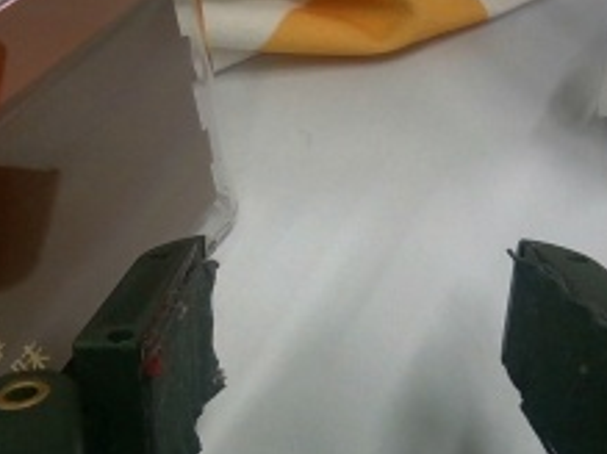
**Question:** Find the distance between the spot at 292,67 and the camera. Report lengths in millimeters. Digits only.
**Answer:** 190

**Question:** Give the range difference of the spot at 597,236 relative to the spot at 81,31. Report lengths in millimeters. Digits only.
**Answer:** 48

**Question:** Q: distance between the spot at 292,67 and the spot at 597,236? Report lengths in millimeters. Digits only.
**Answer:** 101

